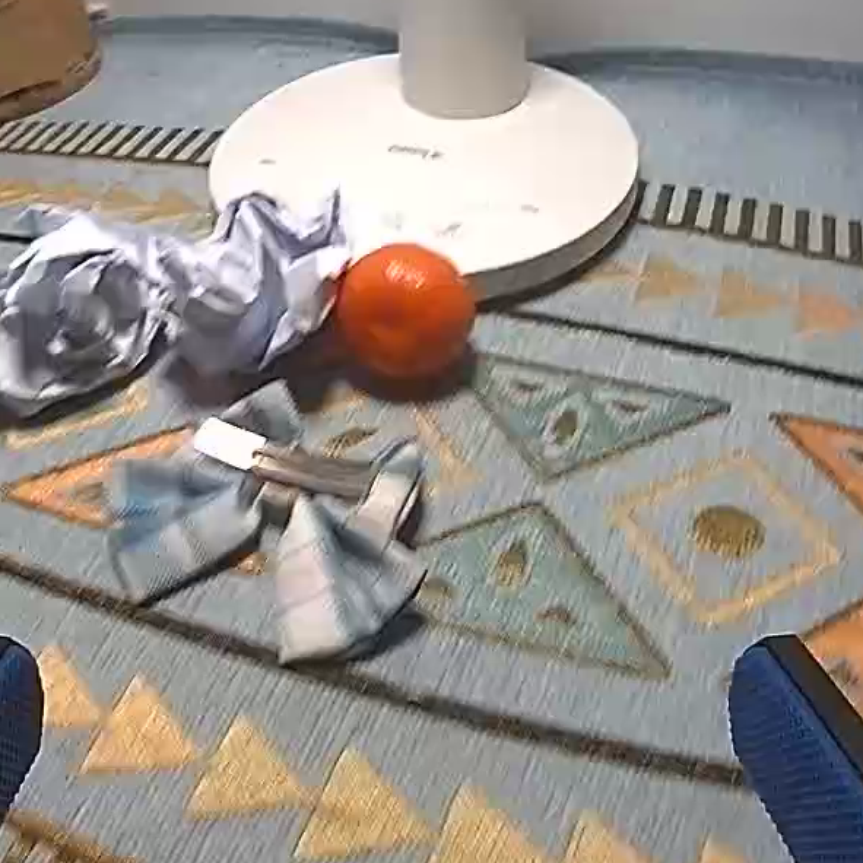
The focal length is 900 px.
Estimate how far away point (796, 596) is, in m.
0.202
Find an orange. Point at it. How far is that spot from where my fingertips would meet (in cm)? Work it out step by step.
Where the fingertips would meet: at (387, 642), depth: about 12.9 cm
Orange: at (406, 305), depth: about 24.2 cm
Forward = object depth - fingertip depth = 24.2 - 12.9 = 11.3 cm
Right of the fingertips: about 0.6 cm
Down from the fingertips: about -6.0 cm
Straight-line distance = sqrt(forward^2 + right^2 + down^2) = sqrt(11.3^2 + 0.6^2 + (-6.0)^2) = 12.8 cm
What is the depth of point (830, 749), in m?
0.082
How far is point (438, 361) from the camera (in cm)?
25.1
